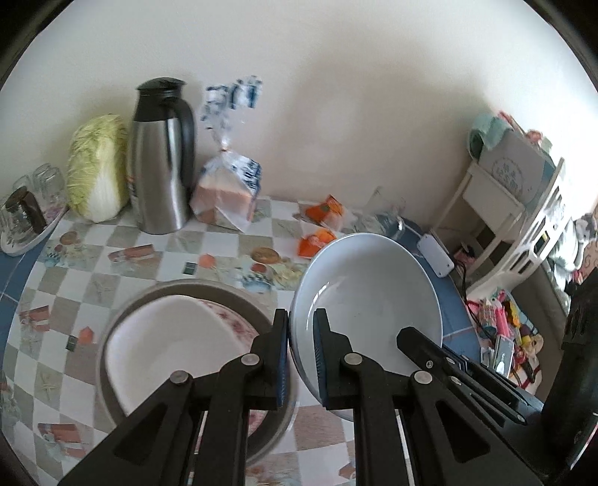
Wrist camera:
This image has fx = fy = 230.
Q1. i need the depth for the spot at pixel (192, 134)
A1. That's 25.7 centimeters.

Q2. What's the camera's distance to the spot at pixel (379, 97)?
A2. About 39.3 centimeters from the camera.

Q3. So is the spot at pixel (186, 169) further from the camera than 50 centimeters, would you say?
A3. No.

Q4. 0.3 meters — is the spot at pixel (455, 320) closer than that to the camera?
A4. No.

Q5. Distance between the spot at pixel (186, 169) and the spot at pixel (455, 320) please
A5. Roughly 60.3 centimeters.

